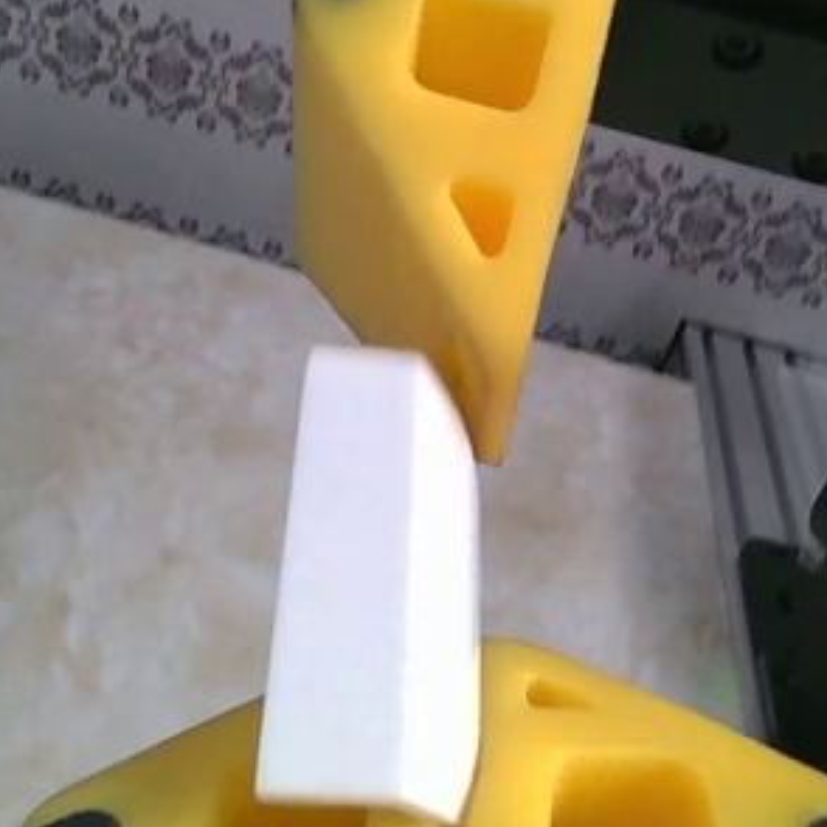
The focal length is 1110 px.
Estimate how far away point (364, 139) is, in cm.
8.7
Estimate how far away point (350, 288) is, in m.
0.10
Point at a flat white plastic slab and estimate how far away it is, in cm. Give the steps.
Location: (375, 583)
Edges: (360, 806), (414, 356)
Apparent span = √((414 - 360)² + (806 - 356)²) = 453 px
Actual span ≈ 3.0 cm
Distance = focal length × actual span / apparent span = 1110 × 3.0 / 453 = 7.4 cm
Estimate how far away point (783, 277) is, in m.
0.73
